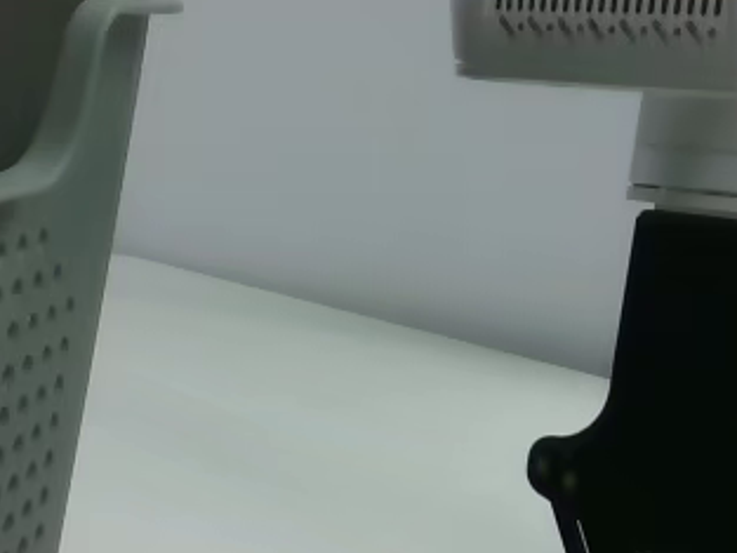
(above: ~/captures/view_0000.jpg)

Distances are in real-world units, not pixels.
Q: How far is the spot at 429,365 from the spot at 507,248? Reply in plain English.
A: 10.9 cm
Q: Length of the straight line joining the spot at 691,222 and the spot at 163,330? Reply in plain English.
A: Approximately 43.3 cm.
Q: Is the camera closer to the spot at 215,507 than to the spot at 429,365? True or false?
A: True
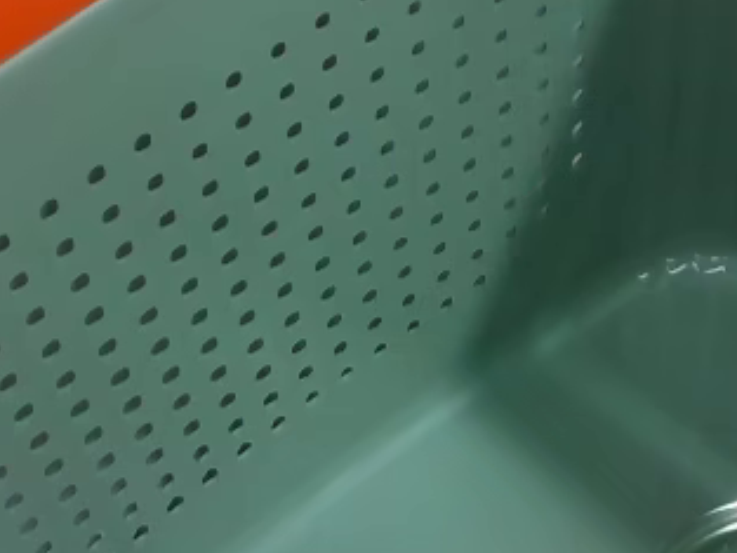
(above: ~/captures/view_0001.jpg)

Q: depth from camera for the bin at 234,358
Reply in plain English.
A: The camera is 29.4 cm from the bin at 234,358.
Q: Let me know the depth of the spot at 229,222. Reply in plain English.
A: Maybe 26.7 cm.
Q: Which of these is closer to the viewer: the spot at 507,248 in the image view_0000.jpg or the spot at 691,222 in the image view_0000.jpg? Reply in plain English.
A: It looks like the spot at 691,222 in the image view_0000.jpg is nearer.
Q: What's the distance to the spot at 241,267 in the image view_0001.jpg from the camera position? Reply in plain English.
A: 27.7 cm, roughly.
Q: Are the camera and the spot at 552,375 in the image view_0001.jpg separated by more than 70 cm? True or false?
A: False
